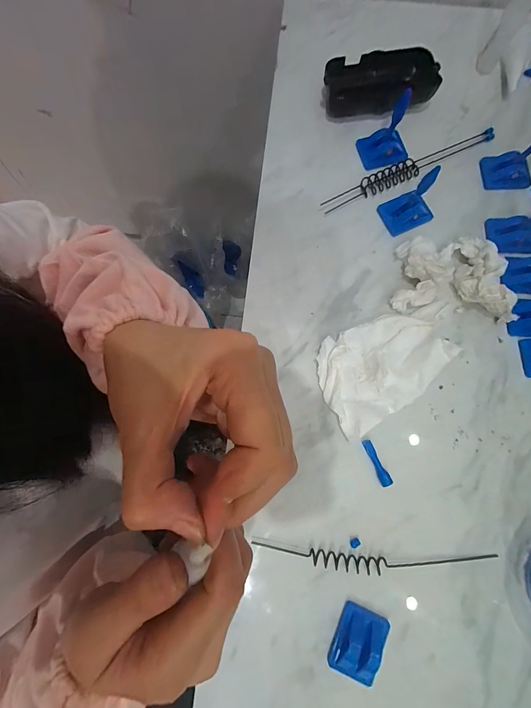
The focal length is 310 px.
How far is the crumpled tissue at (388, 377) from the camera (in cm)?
26.0
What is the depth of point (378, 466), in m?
0.247
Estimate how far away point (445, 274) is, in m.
0.252
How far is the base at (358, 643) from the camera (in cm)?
22.6
